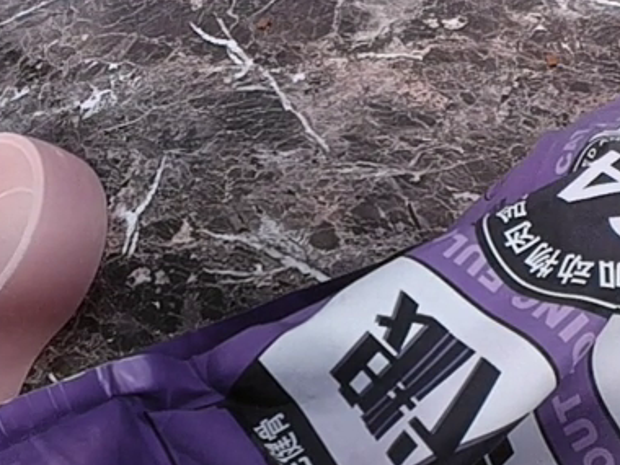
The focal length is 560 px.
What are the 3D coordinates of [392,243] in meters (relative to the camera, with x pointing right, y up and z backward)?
(0.043, -0.006, -0.290)

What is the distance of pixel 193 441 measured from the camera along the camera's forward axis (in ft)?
0.358

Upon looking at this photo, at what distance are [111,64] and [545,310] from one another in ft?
1.293

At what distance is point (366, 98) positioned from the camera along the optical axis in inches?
13.17

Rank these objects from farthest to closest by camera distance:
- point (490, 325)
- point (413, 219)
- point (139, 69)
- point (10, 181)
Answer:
point (139, 69) > point (10, 181) > point (413, 219) > point (490, 325)

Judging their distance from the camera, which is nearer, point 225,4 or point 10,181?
point 10,181

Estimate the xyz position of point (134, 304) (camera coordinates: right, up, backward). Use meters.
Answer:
(-0.101, -0.041, -0.311)

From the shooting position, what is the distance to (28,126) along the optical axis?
40.4 cm

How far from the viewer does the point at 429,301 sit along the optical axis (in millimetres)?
115

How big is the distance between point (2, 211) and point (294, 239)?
217 millimetres

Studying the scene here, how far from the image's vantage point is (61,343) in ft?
1.024

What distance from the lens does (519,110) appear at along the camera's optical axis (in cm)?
30.7

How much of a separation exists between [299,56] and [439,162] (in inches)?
4.90

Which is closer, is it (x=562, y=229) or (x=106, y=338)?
(x=562, y=229)

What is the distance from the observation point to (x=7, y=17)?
49.3 cm

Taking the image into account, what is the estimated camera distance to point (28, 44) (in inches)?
17.94

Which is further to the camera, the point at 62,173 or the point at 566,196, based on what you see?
the point at 62,173

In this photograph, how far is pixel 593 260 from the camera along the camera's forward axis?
0.104m

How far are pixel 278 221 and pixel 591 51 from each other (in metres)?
0.225

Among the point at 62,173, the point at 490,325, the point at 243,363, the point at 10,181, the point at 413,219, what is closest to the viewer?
the point at 490,325

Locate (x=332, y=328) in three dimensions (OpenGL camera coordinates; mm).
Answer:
(5, -21, -123)

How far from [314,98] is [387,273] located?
23.8 centimetres

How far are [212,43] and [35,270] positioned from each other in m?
0.204
